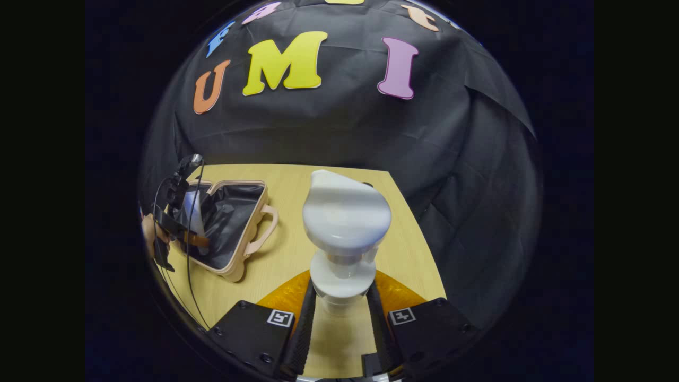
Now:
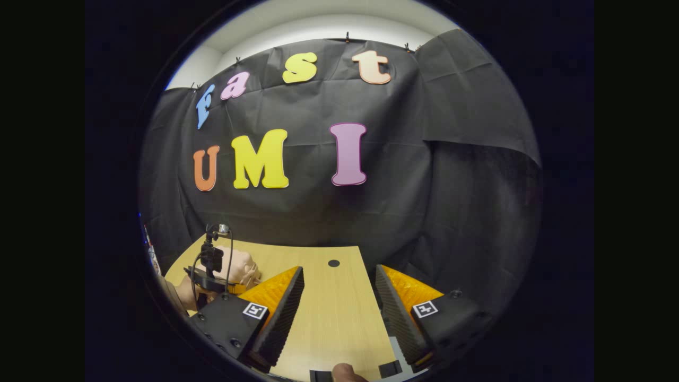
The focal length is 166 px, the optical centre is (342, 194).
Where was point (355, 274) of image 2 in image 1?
[392, 203]
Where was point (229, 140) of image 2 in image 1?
[246, 48]
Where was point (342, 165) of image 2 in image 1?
[392, 74]
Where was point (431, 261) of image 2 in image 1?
[457, 204]
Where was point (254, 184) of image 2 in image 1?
[272, 86]
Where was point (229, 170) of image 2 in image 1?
[240, 78]
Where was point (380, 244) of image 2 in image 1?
[414, 173]
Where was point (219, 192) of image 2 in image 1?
[222, 108]
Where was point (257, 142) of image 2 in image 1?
[285, 43]
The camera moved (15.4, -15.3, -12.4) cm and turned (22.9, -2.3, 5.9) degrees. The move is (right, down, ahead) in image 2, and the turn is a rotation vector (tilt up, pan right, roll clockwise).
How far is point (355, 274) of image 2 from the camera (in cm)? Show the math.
Match in image 1: (392, 203)
Lens distortion: too large to triangulate
Estimated depth ~ 62.6 cm
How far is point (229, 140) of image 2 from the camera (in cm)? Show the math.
Match in image 1: (246, 48)
Lens distortion: too large to triangulate
Estimated depth ~ 71.5 cm
